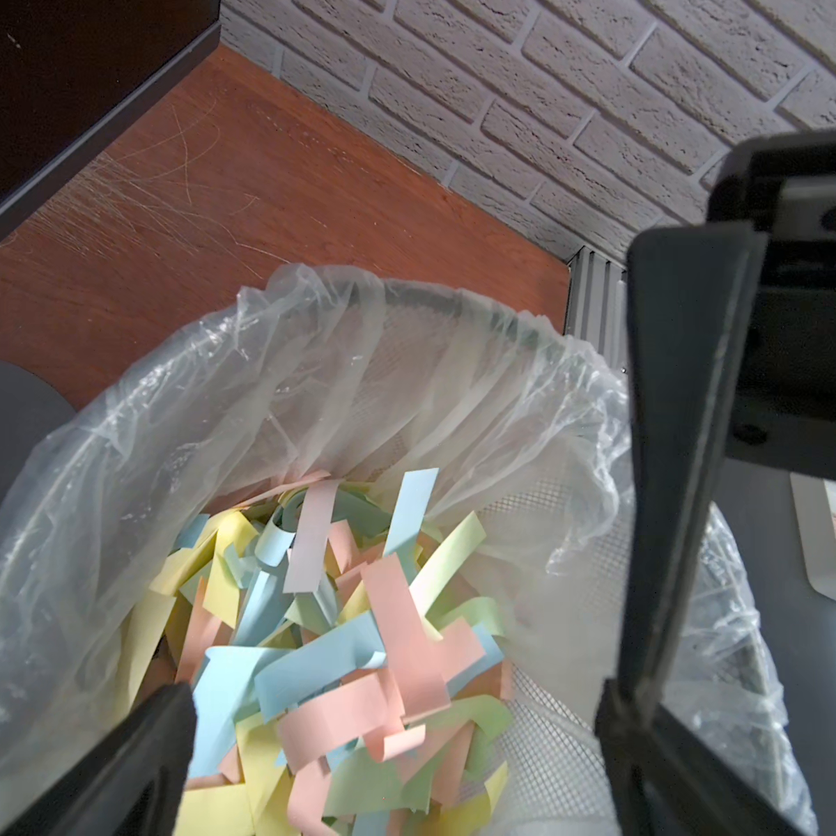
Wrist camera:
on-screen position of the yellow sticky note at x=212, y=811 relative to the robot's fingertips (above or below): below
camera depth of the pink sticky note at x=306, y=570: 9.4 in
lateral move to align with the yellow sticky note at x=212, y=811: 3.2 in to the left
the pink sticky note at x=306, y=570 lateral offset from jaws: 2.0 in to the left
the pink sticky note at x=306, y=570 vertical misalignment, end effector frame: 3.2 in down
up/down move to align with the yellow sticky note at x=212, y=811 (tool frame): 5.5 in down
